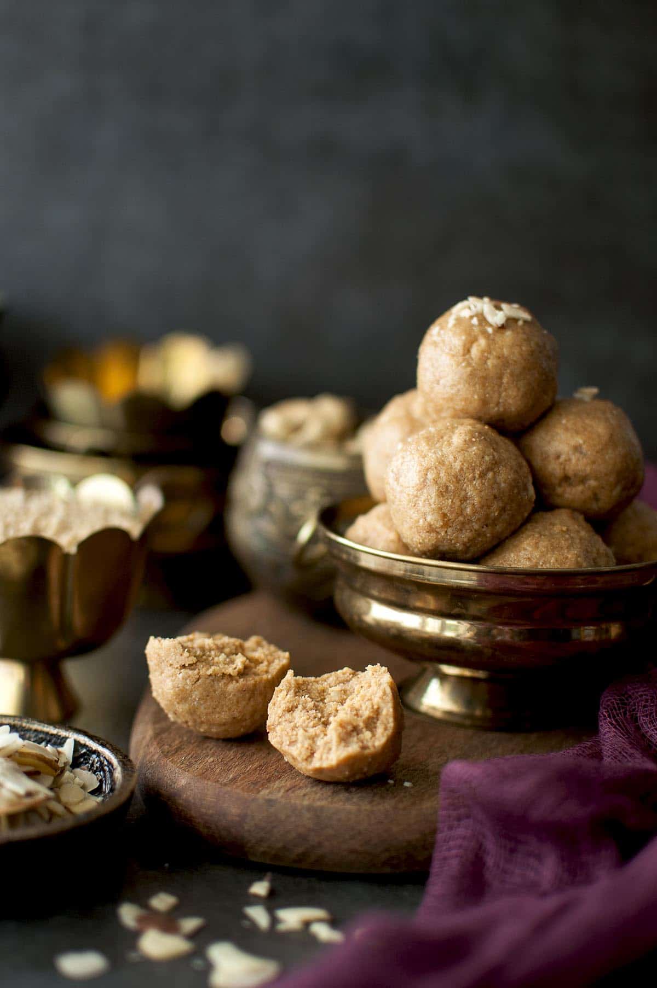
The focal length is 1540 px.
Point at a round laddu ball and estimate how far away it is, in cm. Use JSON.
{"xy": [457, 490], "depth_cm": 43.3}
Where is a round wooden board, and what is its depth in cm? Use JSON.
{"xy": [281, 794], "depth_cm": 42.9}
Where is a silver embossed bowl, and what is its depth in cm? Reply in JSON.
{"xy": [285, 514], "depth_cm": 58.2}
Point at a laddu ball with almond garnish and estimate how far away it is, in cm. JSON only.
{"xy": [489, 364], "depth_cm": 44.7}
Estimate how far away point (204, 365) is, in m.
0.73
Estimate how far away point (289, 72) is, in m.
0.77
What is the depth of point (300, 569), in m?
0.57
